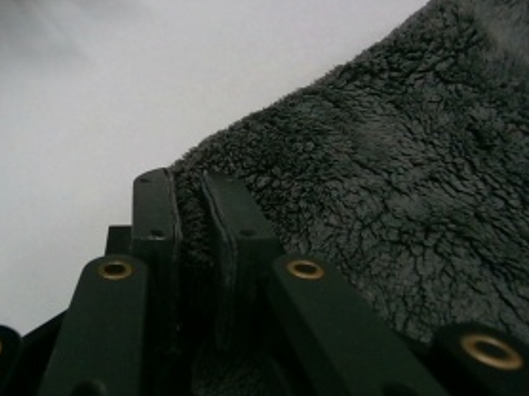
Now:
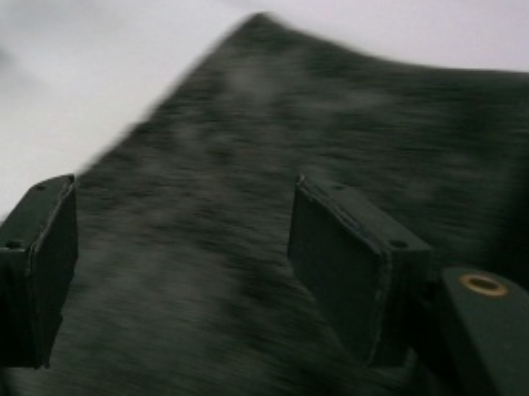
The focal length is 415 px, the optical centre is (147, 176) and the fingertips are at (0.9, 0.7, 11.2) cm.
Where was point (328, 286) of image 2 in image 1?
out of view
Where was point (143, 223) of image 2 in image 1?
[386, 207]
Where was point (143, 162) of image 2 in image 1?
[366, 118]
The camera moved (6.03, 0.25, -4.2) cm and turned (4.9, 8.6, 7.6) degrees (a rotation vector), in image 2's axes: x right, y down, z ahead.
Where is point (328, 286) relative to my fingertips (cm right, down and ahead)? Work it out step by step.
Same point in image 1: out of view, so can't triangulate
Depth ≈ 8.6 cm
Right of the camera = (x − centre x) × depth / focal length = (328 − 147) × 8.6 / 415 = 3.8 cm
Down from the camera = (y − centre y) × depth / focal length = (286 − 176) × 8.6 / 415 = 2.3 cm
Offset = (right, down, depth) − fingertips = (3.8, 2.3, 8.6) − (0.9, 0.7, 11.2) = (2.9, 1.6, -2.6) cm
Between the fingers? maybe
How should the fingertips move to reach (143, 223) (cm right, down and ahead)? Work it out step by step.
Same point in image 1: (386, 207)
Lens distortion: small
With the camera's turn undone = (386, 207) rotated by (-4.9, -8.6, -7.6) degrees = (315, 213)
Shift in x = 315 − 143 = 172 px
Pixels from centre = 315 − 147 = 168 px
Depth = (focal length × move right − pixels from centre × move ahead) / shift = (415 × 6.03 − 168 × (-4.2)) / 172 = (2502.45 − (-705.6)) / 172 = 3208.05 / 172 = 18.7 cm
Right of the camera = (x − centre x) × depth / focal length = (143 − 147) × 18.7 / 415 = -0.2 cm
Down from the camera = (y − centre y) × depth / focal length = (223 − 176) × 18.7 / 415 = 2.1 cm
Offset = (right, down, depth) − fingertips = (-0.2, 2.1, 18.7) − (0.9, 0.7, 11.2) = (-1.1, 1.4, 7.5) cm
Between the fingers? no
